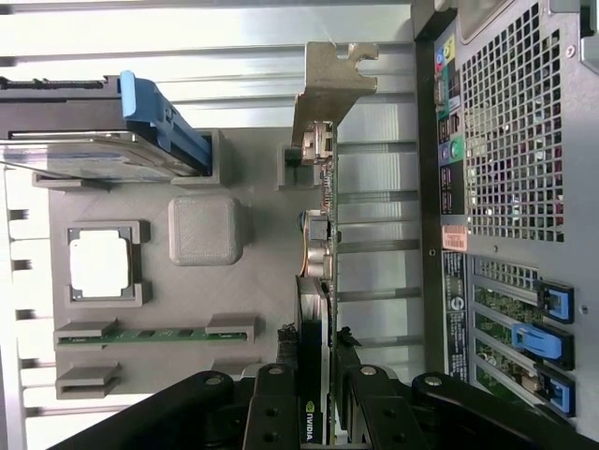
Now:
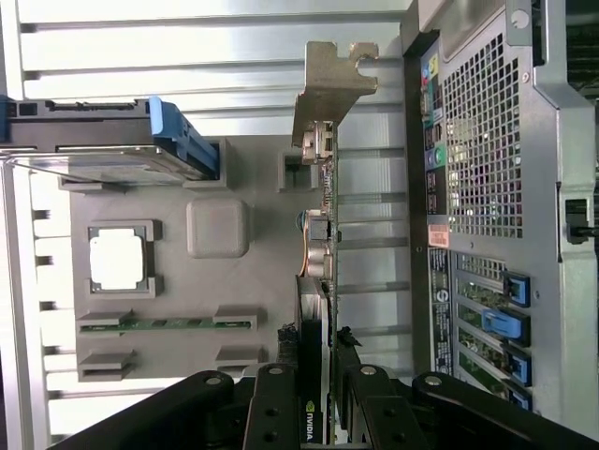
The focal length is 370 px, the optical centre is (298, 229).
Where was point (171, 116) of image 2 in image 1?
[148, 97]
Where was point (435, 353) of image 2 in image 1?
[449, 367]
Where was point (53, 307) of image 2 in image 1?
[31, 315]
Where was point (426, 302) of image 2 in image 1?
[439, 310]
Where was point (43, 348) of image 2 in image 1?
[20, 360]
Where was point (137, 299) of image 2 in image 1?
[122, 308]
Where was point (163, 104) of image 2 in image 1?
[137, 81]
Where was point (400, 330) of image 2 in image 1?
[410, 341]
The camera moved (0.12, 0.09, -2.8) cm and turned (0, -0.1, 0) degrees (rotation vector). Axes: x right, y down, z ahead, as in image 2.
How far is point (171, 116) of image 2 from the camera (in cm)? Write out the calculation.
Match in image 1: (148, 97)
Lens distortion: small
With the camera's turn undone = (148, 97) rotated by (0, 0.1, 0) degrees = (149, 97)
Shift in x = 149 − 171 = -22 px
Pixels from centre = 149 − 298 = -149 px
Depth = (focal length × move right − pixels from centre × move ahead) ÷ shift = (370 × 0.12 − (-149) × (-2.8)) ÷ (-22) = (44.4 − 417.2) ÷ (-22) = -372.8 ÷ (-22) = 16.9 cm
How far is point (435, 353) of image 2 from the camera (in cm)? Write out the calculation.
Match in image 1: (449, 367)
Lens distortion: small
With the camera's turn undone = (449, 367) rotated by (0, 0.1, 0) degrees = (450, 367)
Shift in x = 450 − 435 = 15 px
Pixels from centre = 450 − 298 = 152 px
Depth = (focal length × move right − pixels from centre × move ahead) ÷ shift = (370 × 0.12 − 152 × (-2.8)) ÷ 15 = (44.4 − (-425.6)) ÷ 15 = 470 ÷ 15 = 31.3 cm
